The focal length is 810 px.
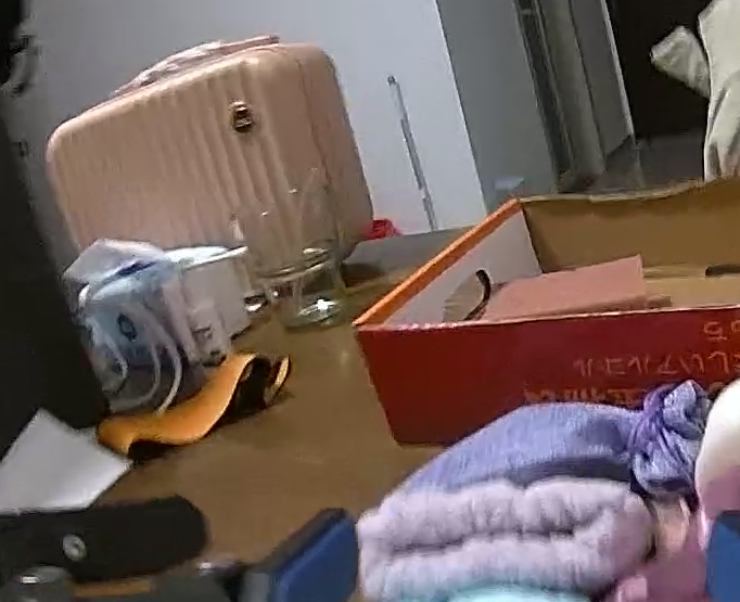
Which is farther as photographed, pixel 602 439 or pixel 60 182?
pixel 60 182

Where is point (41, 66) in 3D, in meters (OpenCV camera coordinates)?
(-1.778, -1.221, 3.908)

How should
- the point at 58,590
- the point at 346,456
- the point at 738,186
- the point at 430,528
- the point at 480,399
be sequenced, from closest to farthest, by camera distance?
the point at 58,590
the point at 430,528
the point at 480,399
the point at 346,456
the point at 738,186

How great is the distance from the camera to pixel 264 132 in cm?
72.4

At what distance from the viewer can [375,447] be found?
44.1 cm

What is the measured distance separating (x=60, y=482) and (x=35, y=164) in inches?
162.53

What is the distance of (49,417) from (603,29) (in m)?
4.60

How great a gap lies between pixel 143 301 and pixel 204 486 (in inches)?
10.38

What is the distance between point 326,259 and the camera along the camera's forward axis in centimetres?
71.5

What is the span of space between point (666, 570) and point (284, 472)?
285 mm

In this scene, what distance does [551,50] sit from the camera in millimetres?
3946

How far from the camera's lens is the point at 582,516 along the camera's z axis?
254mm

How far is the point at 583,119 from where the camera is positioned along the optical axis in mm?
4147

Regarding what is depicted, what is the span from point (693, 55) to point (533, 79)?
2515 millimetres

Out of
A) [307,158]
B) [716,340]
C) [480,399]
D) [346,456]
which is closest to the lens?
[716,340]

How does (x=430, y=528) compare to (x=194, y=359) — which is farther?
(x=194, y=359)

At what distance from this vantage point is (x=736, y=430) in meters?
0.25

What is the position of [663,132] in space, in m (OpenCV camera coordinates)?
(1.765, -1.051, 4.642)

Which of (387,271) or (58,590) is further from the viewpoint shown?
(387,271)

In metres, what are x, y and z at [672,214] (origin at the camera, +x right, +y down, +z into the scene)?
(0.206, -0.061, 0.527)

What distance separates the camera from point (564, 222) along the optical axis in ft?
1.88

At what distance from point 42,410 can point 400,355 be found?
0.980ft

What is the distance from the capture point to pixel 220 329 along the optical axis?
2.033ft
